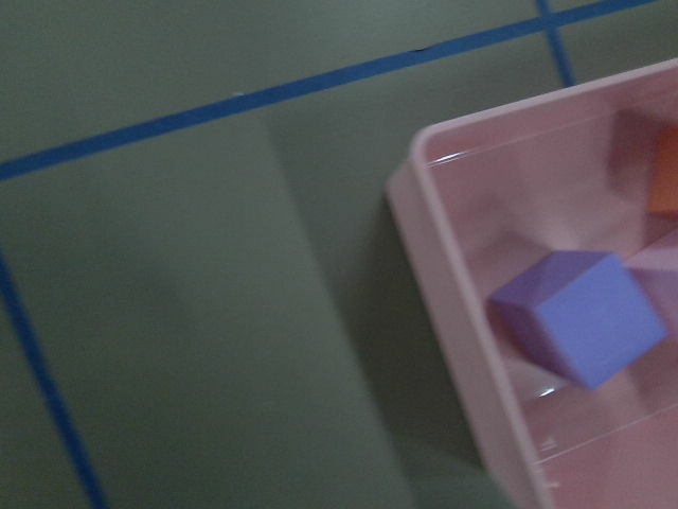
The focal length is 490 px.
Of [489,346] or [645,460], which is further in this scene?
[645,460]

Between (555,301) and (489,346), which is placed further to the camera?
(555,301)

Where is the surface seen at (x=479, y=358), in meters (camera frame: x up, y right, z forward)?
(-0.054, 0.074, 0.259)

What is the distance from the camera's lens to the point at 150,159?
1.042ft

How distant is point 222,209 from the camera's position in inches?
12.78

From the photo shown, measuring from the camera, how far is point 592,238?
0.358 metres

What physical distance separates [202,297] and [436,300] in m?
0.152

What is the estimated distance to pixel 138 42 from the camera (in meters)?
0.314

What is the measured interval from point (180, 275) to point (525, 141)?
0.838ft

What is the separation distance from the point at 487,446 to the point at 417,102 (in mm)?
236

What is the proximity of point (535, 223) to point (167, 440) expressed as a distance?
0.960 ft

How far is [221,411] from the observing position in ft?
1.076

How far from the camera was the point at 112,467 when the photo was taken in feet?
1.047

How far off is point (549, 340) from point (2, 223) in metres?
0.342

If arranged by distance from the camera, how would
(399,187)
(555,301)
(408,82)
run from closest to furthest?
(555,301) < (399,187) < (408,82)

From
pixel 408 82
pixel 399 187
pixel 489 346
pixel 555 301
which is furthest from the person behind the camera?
pixel 408 82

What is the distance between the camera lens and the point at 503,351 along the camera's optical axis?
0.347m

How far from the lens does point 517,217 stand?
1.146 ft

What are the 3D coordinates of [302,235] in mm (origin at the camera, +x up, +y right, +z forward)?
(14, -25, 332)

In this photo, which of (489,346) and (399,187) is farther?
(399,187)

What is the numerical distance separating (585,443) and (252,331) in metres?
0.254

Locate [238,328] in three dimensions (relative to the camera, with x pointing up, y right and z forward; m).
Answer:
(-0.048, -0.067, 0.328)

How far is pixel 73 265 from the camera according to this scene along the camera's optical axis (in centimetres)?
31.3
